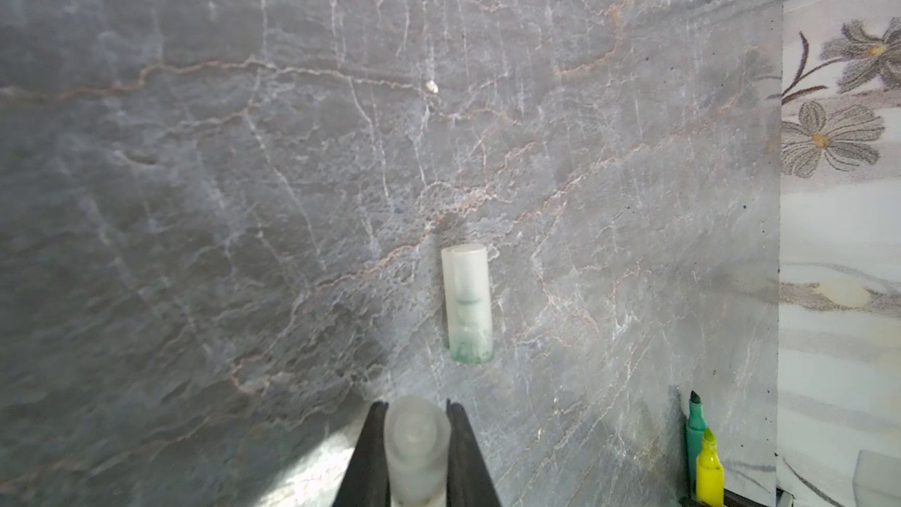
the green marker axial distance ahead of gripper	102 mm.
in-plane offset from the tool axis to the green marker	Right: 208 mm, then down: 152 mm.
